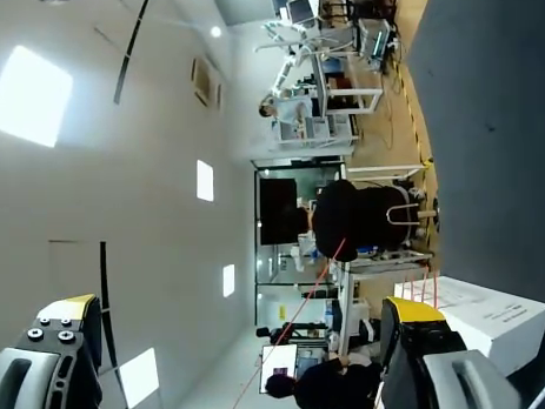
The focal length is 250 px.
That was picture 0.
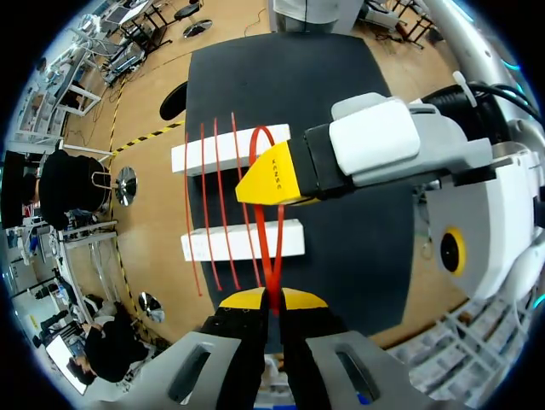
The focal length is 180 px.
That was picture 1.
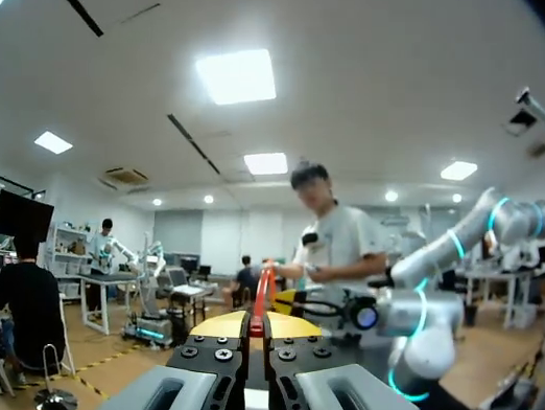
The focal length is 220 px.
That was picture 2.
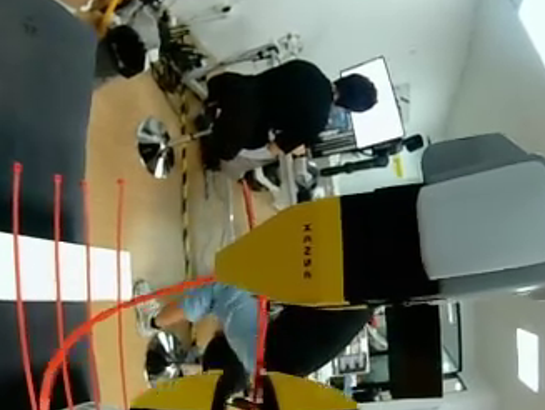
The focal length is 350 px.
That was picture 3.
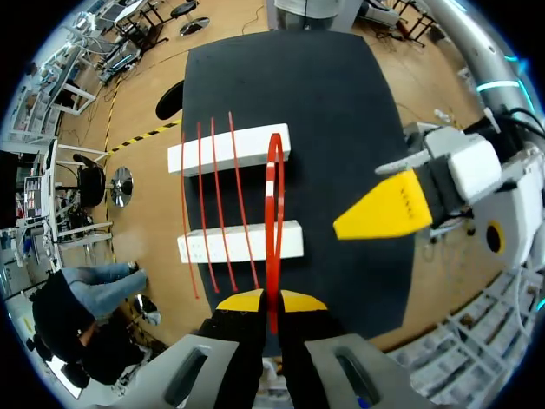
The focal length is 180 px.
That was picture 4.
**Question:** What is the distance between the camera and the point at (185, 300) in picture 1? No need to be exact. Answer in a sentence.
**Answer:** In camera coordinates, the point at (185, 300) in picture 1 has a depth of 4 ft.

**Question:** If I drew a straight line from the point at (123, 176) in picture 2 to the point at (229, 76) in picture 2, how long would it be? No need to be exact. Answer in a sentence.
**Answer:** The Euclidean distance from the point at (123, 176) in picture 2 to the point at (229, 76) in picture 2 measures 10 ft.

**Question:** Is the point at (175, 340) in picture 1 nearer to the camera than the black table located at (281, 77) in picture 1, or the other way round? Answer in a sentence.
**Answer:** Weighing the black table located at (281, 77) in picture 1 against the point at (175, 340) in picture 1 for camera distance, the nearer is the black table located at (281, 77) in picture 1.

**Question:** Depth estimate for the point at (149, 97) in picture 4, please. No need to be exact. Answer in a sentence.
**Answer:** From where the picture was taken, the point at (149, 97) in picture 4 is about 4 ft away.

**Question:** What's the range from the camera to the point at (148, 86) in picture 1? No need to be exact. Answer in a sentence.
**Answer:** The distance from the camera to the point at (148, 86) in picture 1 is 4 ft.

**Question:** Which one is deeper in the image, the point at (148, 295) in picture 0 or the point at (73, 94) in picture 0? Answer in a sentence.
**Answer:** From the camera's viewpoint, the farther of the point at (73, 94) in picture 0 and the point at (148, 295) in picture 0 is the point at (148, 295) in picture 0.

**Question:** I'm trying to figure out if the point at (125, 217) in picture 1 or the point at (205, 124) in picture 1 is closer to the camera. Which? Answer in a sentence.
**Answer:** Of the point at (125, 217) in picture 1 and the point at (205, 124) in picture 1, the lower depth value goes to the point at (205, 124) in picture 1.

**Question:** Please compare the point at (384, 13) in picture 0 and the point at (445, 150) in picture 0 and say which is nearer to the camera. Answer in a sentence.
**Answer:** Comparing how far the point at (384, 13) in picture 0 and the point at (445, 150) in picture 0 are from the camera, the nearer is the point at (445, 150) in picture 0.

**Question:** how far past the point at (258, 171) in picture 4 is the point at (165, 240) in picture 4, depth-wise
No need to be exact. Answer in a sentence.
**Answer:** The range offset of the point at (165, 240) in picture 4 beyond the point at (258, 171) in picture 4 is 3 ft.

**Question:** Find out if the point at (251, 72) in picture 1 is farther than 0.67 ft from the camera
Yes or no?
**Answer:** Yes.

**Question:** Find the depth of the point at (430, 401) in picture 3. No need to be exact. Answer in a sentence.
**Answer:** Measured from the camera, the point at (430, 401) in picture 3 is 13 ft away.

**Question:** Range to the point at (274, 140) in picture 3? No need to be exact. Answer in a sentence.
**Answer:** The camera sees the point at (274, 140) in picture 3 at a depth of 6 ft.

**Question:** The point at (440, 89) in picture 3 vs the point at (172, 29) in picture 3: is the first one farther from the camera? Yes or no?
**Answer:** Yes.

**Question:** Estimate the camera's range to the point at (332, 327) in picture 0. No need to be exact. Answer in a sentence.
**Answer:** Relative to the camera, the point at (332, 327) in picture 0 sits at a depth of 6 ft.

